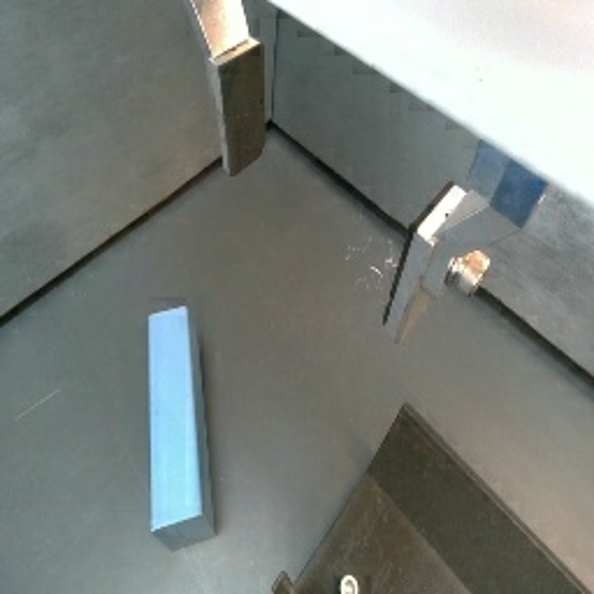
Of the spot at (x=404, y=446) and the spot at (x=448, y=411), which sits deeper in the scene?
A) the spot at (x=404, y=446) B) the spot at (x=448, y=411)
B) the spot at (x=448, y=411)
What distance separates the spot at (x=332, y=216) from the camera?
A) 21.2 cm B) 33.4 cm
B) 33.4 cm
What is the true 3D distance from the spot at (x=56, y=462) to the spot at (x=302, y=442)?
A) 23.6 cm B) 15.8 cm C) 10.5 cm
B) 15.8 cm
Which has the lower depth value, the spot at (x=133, y=569) or the spot at (x=107, y=66)?
A) the spot at (x=107, y=66) B) the spot at (x=133, y=569)
B) the spot at (x=133, y=569)
